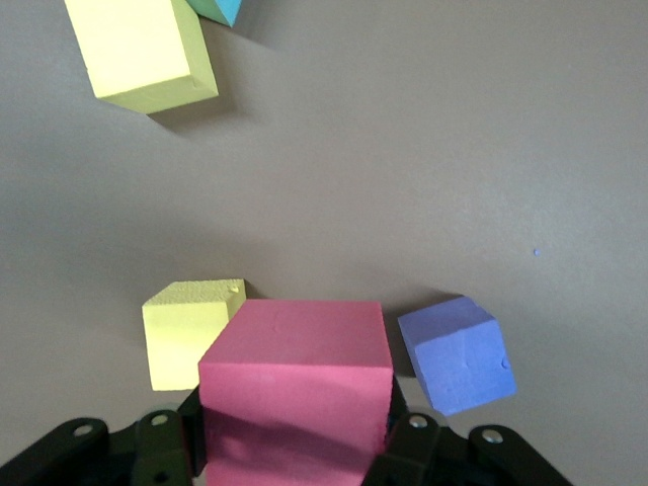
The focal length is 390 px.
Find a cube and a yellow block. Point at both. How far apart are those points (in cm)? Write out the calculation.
Cube: pixel (453, 338), depth ≈ 26.7 cm
Yellow block: pixel (143, 46), depth ≈ 23.0 cm
Offset in the image plane ≈ 26.6 cm
Depth offset = 26.7 - 23.0 = 3.7 cm
Straight-line distance = √(offset in the image plane² + depth offset²) = √(26.6² + 3.7²) = 26.9 cm
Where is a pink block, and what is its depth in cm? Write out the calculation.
Position in the image: (296, 374)
Edges: (200, 392), (390, 392)
Size in the image = 390 - 200 = 190 px
True size ≈ 5.8 cm
Distance = focal length × true size / size in the image = 390 × 5.8 / 190 = 11.9 cm
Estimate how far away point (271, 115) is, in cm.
29.9
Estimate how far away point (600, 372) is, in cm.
33.3
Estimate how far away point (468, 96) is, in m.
0.297
